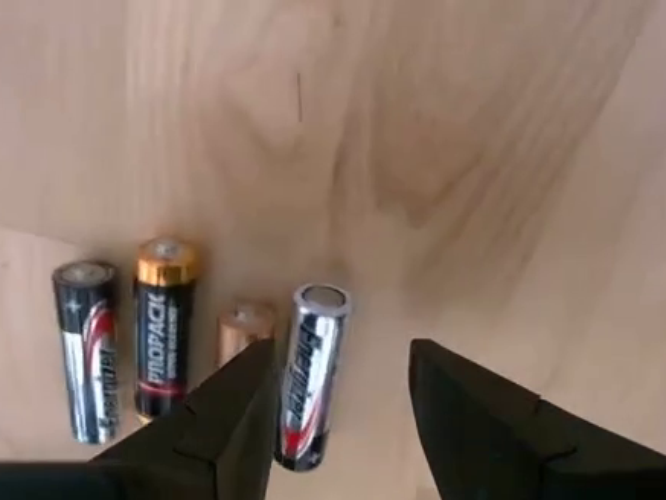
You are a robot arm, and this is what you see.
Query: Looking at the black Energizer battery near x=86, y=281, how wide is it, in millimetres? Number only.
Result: 12
